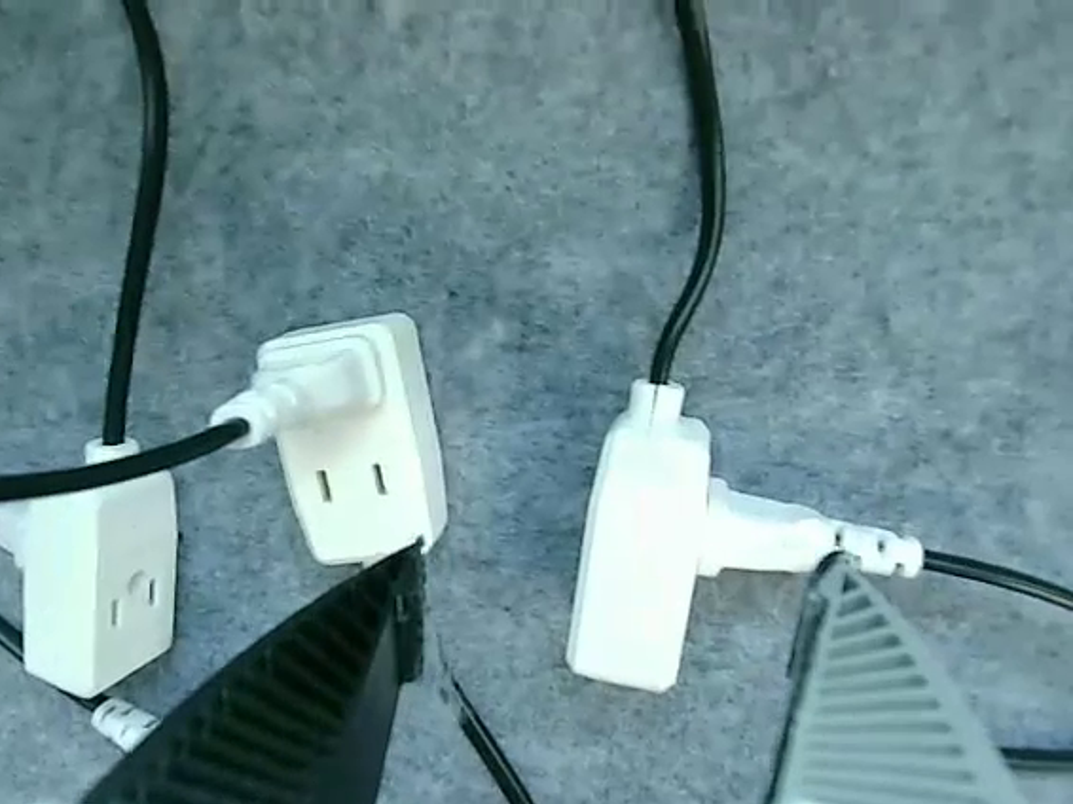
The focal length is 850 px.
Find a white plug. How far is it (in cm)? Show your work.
Pixel: (789, 541)
Edges: (707, 527), (921, 557)
Size in pixels = √((921 − 707)² + (557 − 527)²) = 216 px
True size ≈ 3.9 cm
Distance from the camera = focal length × true size ÷ size in pixels = 850 × 3.9 ÷ 216 = 15.3 cm
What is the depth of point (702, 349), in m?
0.169
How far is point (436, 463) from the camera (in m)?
0.178
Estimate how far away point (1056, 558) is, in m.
0.165
